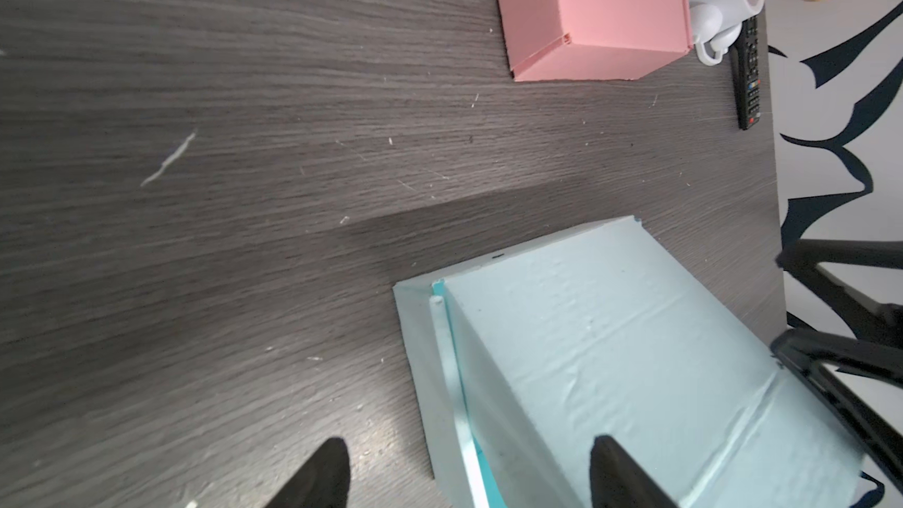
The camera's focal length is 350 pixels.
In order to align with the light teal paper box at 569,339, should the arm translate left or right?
right

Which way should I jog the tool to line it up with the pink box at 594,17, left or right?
right

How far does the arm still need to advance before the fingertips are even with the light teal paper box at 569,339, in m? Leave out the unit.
0.05

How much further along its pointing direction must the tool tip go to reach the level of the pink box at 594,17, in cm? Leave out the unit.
16

